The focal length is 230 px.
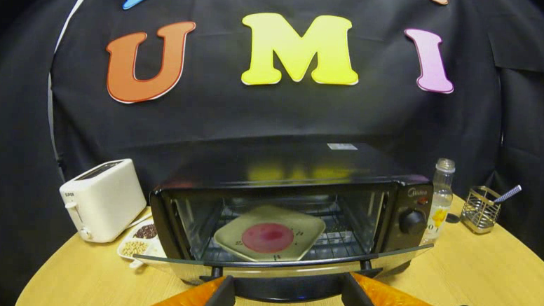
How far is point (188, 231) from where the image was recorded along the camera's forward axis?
9.95 inches

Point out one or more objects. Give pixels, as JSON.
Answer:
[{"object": "oven door", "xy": [286, 265]}]

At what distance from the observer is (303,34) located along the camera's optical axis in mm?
555

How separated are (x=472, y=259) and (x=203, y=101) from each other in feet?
2.415

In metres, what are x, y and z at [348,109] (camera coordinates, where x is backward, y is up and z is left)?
(-0.570, 0.138, -0.203)

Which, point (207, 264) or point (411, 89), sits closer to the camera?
point (207, 264)

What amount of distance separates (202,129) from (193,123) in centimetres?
3.0

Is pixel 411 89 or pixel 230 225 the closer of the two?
pixel 230 225

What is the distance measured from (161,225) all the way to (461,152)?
2.851 feet

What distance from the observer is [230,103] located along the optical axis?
1.862 feet

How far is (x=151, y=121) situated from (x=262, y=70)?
340 millimetres

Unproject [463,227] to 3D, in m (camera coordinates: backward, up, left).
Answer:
(-0.345, -0.173, -0.439)

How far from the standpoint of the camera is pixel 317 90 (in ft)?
1.855

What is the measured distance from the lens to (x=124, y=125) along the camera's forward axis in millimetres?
562

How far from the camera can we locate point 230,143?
0.581 m

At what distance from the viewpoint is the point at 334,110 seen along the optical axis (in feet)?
1.875

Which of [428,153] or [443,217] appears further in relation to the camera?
[428,153]

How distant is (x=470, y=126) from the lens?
0.552m
